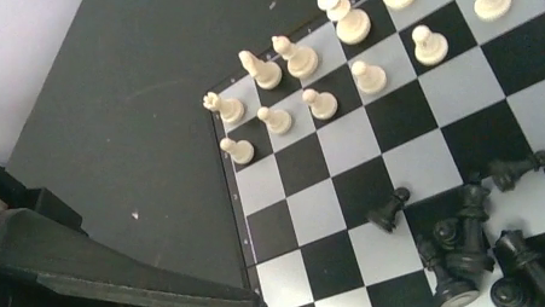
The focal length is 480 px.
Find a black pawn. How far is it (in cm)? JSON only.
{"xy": [384, 215], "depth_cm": 23.9}
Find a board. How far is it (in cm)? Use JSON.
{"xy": [514, 91], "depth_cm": 22.0}
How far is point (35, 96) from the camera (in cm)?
64.6
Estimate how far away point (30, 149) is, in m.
0.553
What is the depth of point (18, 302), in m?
0.137
